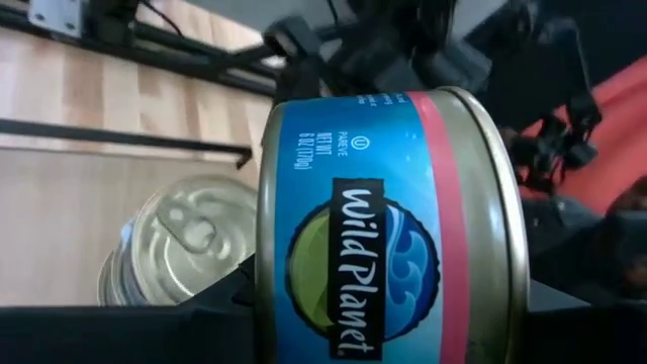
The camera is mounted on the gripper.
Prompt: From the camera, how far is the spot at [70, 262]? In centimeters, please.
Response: 22.8 centimeters

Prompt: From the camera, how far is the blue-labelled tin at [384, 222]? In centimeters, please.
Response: 6.1 centimeters

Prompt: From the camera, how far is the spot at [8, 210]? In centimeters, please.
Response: 22.0 centimeters

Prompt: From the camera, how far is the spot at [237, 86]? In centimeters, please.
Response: 61.2 centimeters

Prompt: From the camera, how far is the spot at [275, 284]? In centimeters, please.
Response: 6.1 centimeters

